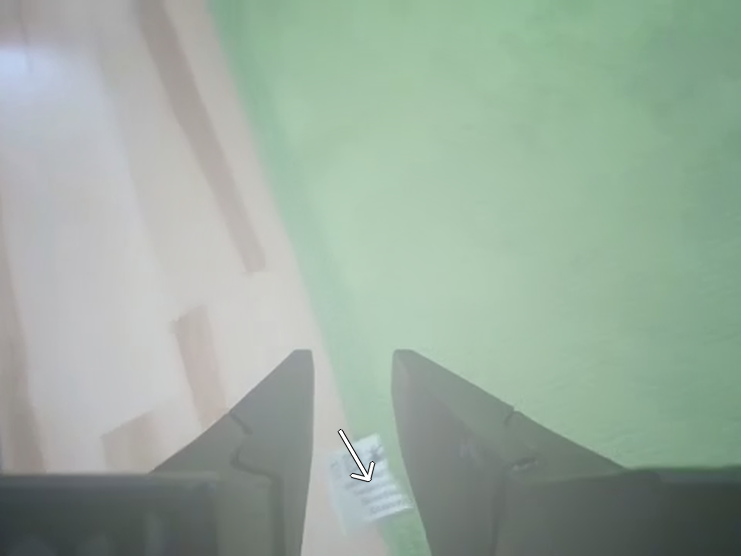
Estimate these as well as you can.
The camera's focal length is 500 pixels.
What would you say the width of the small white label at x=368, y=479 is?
0.020 m
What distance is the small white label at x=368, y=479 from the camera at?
0.144 m
